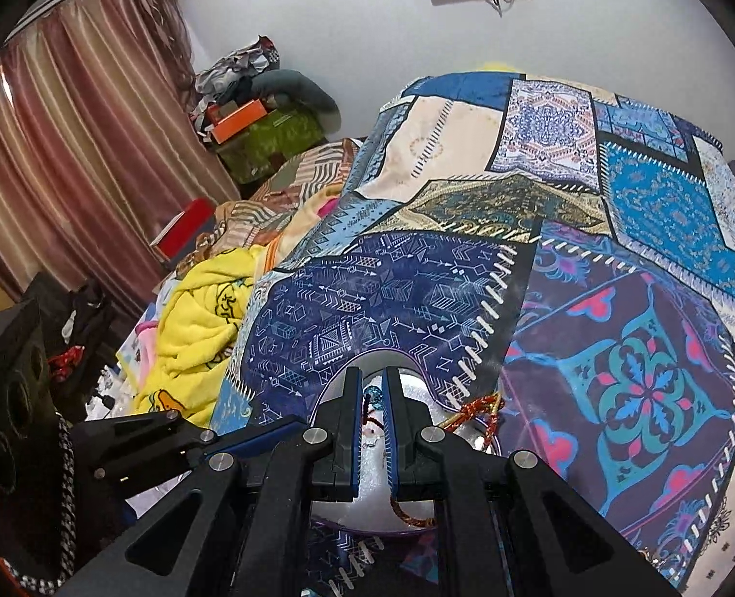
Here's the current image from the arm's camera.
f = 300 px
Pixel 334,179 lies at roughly eighty-four centimetres from the camera.
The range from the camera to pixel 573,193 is twenty-seven centimetres.
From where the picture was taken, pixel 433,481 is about seven centimetres away.
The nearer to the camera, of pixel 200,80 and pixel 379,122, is pixel 379,122.
